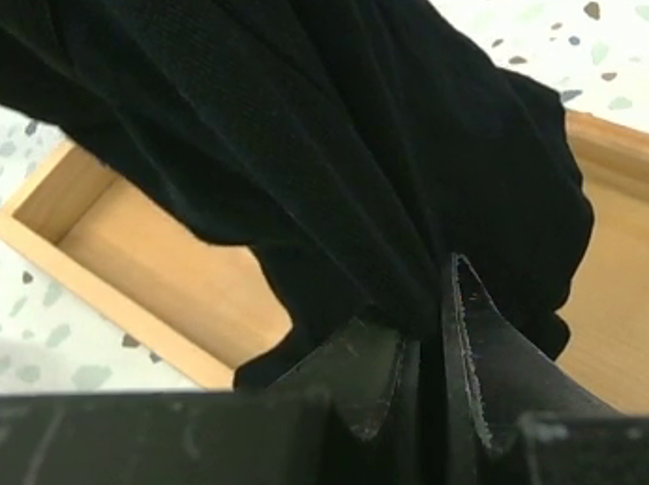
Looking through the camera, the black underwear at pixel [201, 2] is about 10.0 cm away.
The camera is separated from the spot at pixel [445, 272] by 12.7 cm.
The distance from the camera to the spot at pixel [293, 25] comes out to 10.8 cm.
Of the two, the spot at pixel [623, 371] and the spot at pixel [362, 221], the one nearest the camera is the spot at pixel [362, 221].
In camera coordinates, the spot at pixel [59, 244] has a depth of 57.8 cm.
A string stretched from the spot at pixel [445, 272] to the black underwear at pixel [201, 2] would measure 6.0 cm.
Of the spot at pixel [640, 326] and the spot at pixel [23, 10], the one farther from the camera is the spot at pixel [640, 326].
